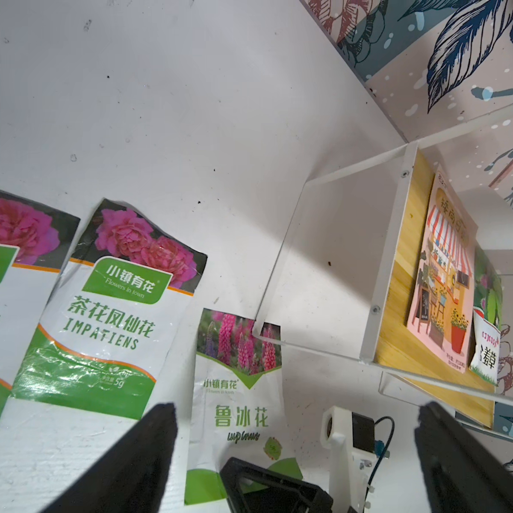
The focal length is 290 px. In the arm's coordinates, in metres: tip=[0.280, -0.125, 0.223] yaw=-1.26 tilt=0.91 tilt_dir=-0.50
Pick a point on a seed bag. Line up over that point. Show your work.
Seed bag: pixel (129, 280)
Spot straight below the gripper: (130, 335)
Offset right in the picture ≈ -0.004 m
Offset up in the picture ≈ 0.043 m
Picture right, in the arm's axes = (cos(yaw), sin(yaw)) = (cos(-1.26), sin(-1.26)) = (0.306, -0.952)
Picture up, in the arm's axes = (-sin(yaw), cos(yaw)) = (0.952, 0.306)
Move = offset right × picture right + offset up × picture up = -0.004 × (0.306, -0.952) + 0.043 × (0.952, 0.306) = (0.040, 0.017) m
New position = tip + move = (0.280, -0.125) + (0.040, 0.017) = (0.320, -0.108) m
Distance to move = √(0.040² + 0.017²) = 0.043 m
Lined up to begin with (within 0.02 m)? 0.043 ≥ 0.02, so no
